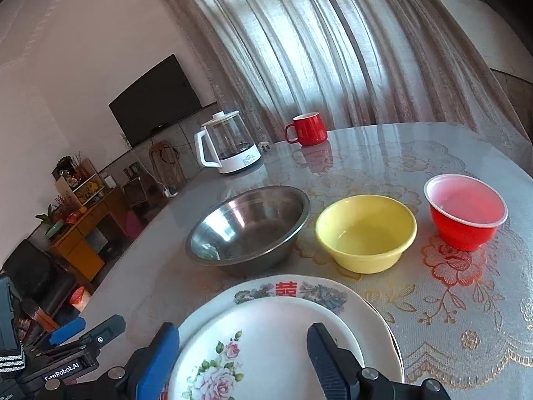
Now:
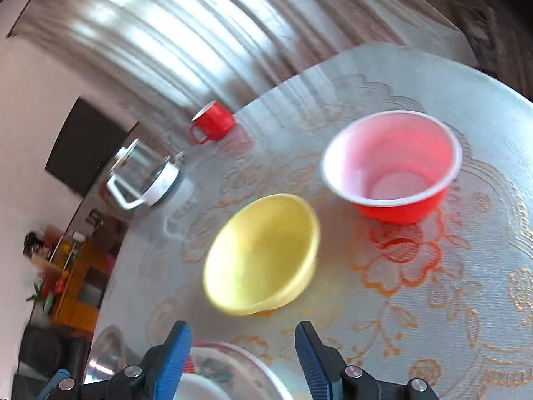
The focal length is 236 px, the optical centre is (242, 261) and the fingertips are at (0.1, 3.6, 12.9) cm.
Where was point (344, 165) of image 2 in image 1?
[435, 197]
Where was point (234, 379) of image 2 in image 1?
[345, 306]
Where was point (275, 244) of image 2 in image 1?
[366, 233]
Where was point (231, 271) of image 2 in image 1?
[334, 233]
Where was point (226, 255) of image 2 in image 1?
[334, 221]
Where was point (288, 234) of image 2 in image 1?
[380, 229]
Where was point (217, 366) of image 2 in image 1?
[327, 293]
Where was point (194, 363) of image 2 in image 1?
[298, 290]
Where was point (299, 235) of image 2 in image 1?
[390, 232]
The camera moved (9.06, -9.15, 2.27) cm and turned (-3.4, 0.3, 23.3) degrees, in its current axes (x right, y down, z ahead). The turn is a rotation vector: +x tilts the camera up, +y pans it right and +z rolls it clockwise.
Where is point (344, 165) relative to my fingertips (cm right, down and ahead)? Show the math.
In image 1: (435, 197)
Lens distortion: too large to triangulate
Depth: about 17.7 cm
Right of the camera: about 8.7 cm
Down from the camera: about -8.3 cm
From the fingertips = (right, down, depth) - fingertips = (8.7, -8.3, 17.7) - (0.1, 3.6, 12.9) = (8.6, -11.9, 4.8) cm
Would the fingertips close on that exact spot? no
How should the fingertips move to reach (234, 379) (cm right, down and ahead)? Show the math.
In image 1: (345, 306)
Lens distortion: too large to triangulate
Depth: about 14.6 cm
Right of the camera: about -0.5 cm
Down from the camera: about 8.0 cm
From the fingertips = (right, down, depth) - fingertips = (-0.5, 8.0, 14.6) - (0.1, 3.6, 12.9) = (-0.6, 4.4, 1.7) cm
Would the fingertips close on that exact spot? no
